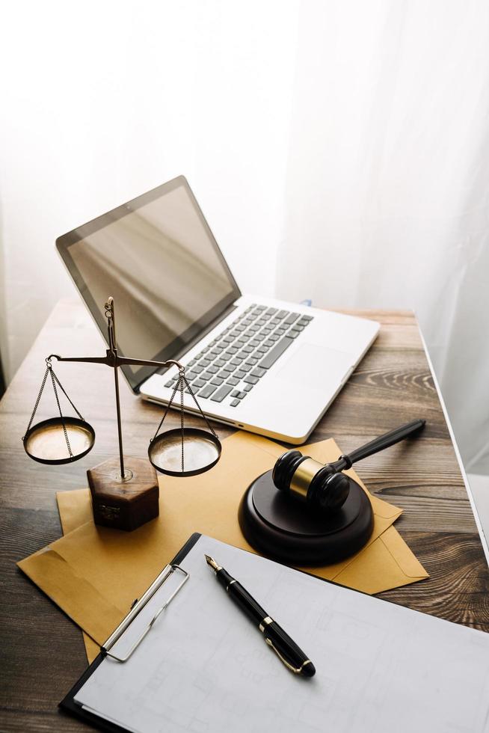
the manila envelope at column 185, row 510 depth estimate	94.8 centimeters.
camera depth of the laptop at column 208, row 319	122.2 centimeters.
the scale chain at column 182, row 414 z-depth	88.3 centimeters.
